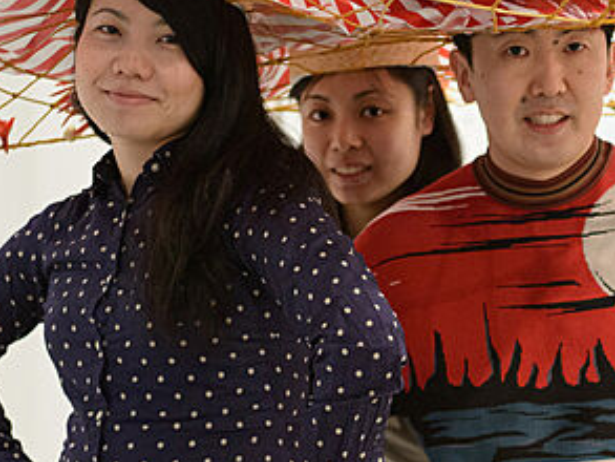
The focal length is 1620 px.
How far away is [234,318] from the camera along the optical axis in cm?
149

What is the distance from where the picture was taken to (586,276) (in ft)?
5.26

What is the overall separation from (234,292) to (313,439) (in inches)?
6.1

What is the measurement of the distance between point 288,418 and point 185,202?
22 cm

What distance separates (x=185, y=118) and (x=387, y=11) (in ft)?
0.77

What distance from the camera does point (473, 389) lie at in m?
1.60

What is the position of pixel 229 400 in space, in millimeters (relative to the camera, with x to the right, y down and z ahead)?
(-69, 153, 1479)

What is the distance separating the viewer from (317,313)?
4.67 ft

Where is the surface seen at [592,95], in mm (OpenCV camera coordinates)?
(283, -135, 1597)

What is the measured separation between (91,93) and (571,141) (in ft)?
1.52

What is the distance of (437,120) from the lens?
2.21 metres

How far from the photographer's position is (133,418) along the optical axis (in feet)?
4.90

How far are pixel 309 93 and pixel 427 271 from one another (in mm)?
533

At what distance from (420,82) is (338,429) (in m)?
0.80

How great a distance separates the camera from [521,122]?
1590 mm

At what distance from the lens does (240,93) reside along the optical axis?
5.06ft

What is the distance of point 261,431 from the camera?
58.2 inches

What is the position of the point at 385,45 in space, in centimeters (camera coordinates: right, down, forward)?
(9, -21, 185)
